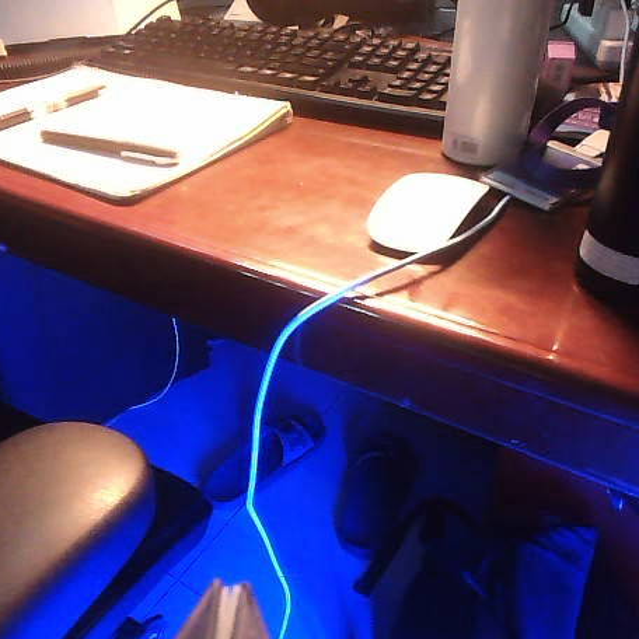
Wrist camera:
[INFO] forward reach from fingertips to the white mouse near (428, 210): 35.1cm
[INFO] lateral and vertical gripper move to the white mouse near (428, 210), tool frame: Right 9.7cm, down 5.3cm
